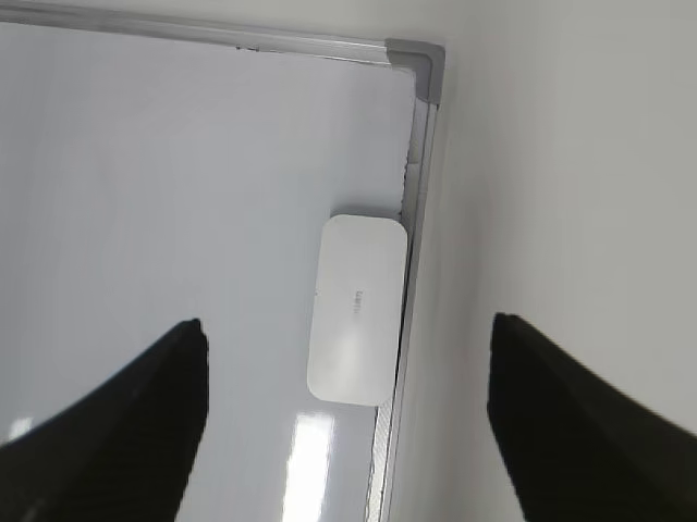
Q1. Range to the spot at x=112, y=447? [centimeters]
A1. about 7.4 centimeters

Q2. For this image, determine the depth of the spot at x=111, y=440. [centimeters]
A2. about 7.4 centimeters

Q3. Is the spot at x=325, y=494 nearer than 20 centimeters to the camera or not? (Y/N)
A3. N

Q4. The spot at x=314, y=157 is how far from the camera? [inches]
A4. about 16.6 inches

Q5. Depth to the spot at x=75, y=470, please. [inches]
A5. about 2.6 inches

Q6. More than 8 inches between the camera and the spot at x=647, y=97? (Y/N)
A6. Y

